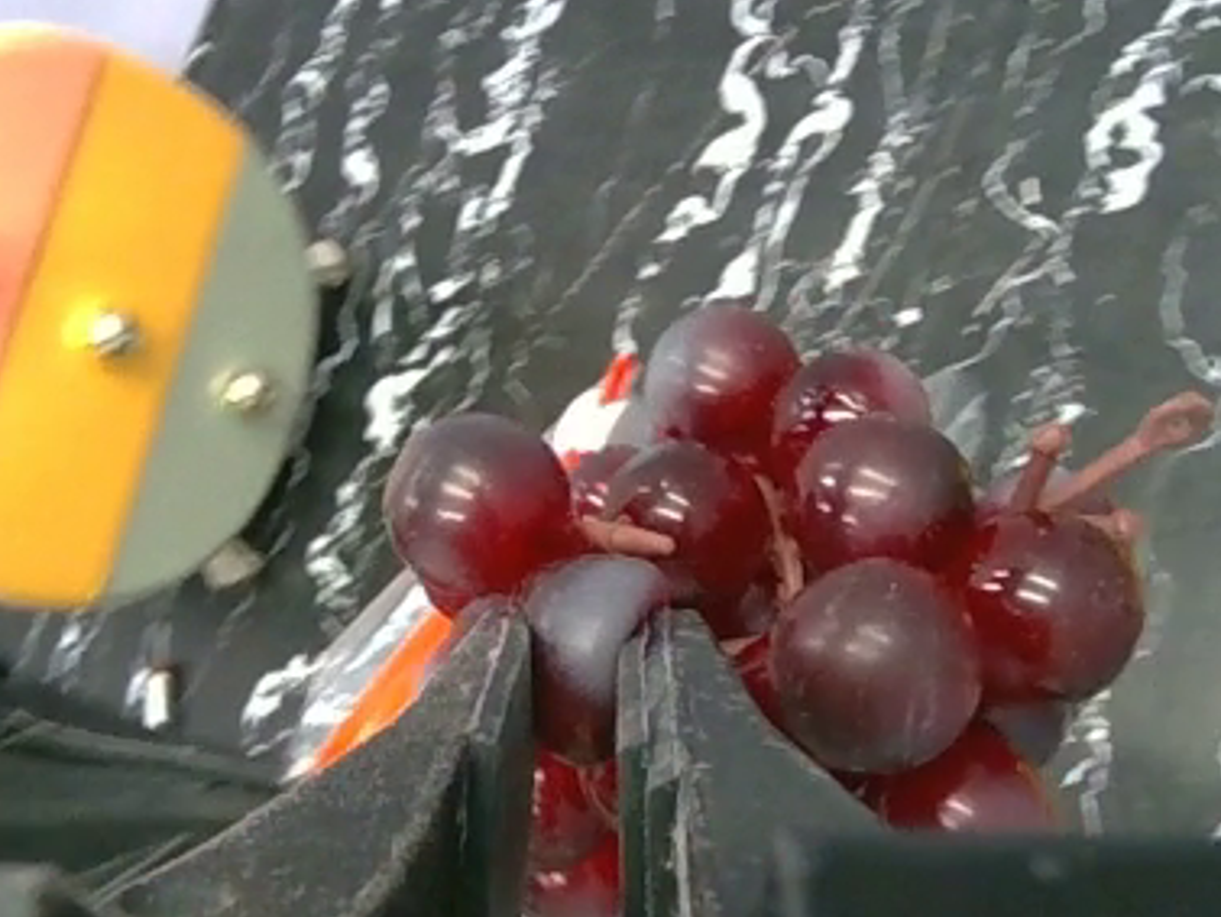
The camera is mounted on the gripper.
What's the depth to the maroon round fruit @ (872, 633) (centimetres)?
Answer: 15.6
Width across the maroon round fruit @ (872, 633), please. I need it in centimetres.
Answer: 2.3
